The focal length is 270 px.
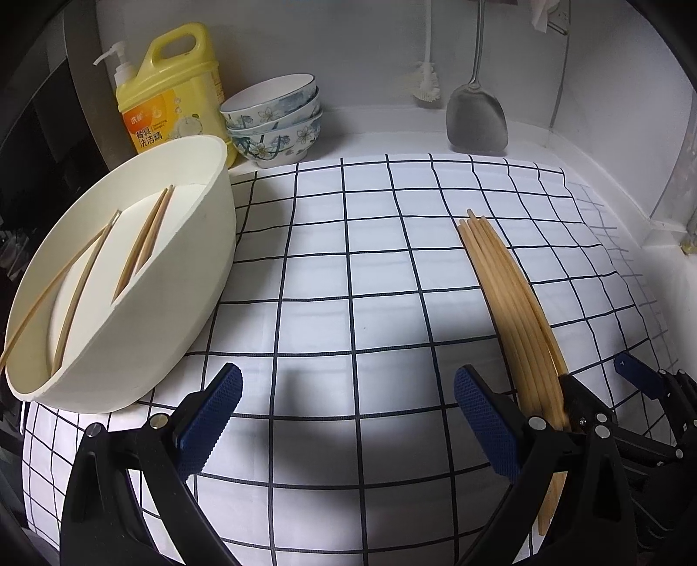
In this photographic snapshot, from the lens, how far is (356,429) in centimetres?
12.8

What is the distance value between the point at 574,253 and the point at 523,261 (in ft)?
0.243

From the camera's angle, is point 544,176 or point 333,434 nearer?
point 333,434

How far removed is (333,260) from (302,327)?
0.190ft

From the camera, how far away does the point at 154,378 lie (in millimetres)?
125

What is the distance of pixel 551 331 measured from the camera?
14.8cm

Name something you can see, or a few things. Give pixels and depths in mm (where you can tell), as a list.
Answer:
- cream bowl [183,279]: 122 mm
- brush [425,83]: 280 mm
- yellow detergent bottle [170,92]
- metal spatula [477,118]: 258 mm

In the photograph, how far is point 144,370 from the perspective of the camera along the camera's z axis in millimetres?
113

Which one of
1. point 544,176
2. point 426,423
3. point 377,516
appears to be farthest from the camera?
point 544,176

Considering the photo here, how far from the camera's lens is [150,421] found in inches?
2.38

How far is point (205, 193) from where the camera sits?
0.124 metres

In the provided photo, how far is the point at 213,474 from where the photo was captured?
0.109 m

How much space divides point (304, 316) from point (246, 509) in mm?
125

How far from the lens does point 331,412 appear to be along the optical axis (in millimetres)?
134

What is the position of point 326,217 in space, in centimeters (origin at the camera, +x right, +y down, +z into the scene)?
(-2.0, -6.4, 22.7)

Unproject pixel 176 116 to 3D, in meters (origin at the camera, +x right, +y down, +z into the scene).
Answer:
(-0.204, -0.207, 0.216)

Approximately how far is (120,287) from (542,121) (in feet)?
2.138

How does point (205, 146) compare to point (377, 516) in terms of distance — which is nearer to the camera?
point (377, 516)
